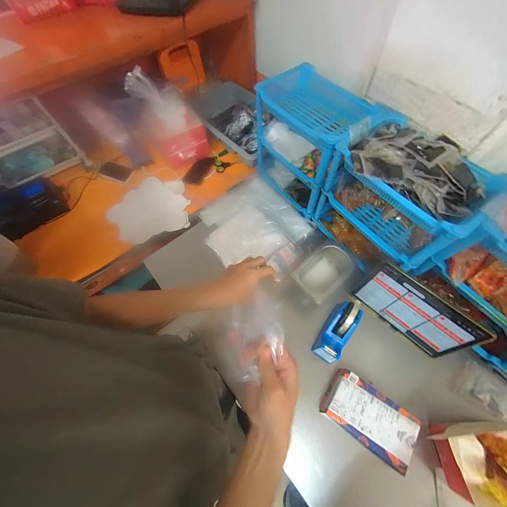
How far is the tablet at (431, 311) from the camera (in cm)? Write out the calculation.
Edges: (374, 268), (485, 343)
True size ≈ 34.2 cm
Size in pixels = √((485 - 374)² + (343 - 268)²) = 134 px
Focal length ≈ 220 px
Depth = focal length × true size / size in pixels = 220 × 34.2 / 134 = 56.1 cm
